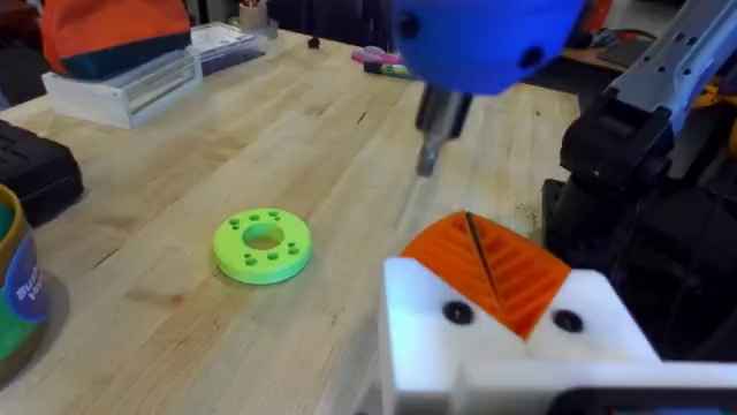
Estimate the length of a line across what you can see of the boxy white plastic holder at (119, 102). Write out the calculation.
Real size ≈ 7.2 cm
Edges: (122, 73), (131, 127)
Apparent size = √((131 − 122)² + (127 − 73)²) = 55 px
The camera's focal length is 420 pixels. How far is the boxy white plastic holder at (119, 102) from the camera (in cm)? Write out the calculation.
Distance from the camera = focal length × real size ÷ apparent size = 420 × 7.2 ÷ 55 = 55.0 cm
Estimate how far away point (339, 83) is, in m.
0.757
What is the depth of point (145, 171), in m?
0.480
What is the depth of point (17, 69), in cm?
269.1
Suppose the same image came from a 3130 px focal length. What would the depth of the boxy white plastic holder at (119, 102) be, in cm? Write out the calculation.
Distance from the camera = focal length × real size ÷ apparent size = 3130 × 7.2 ÷ 55 = 409.7 cm
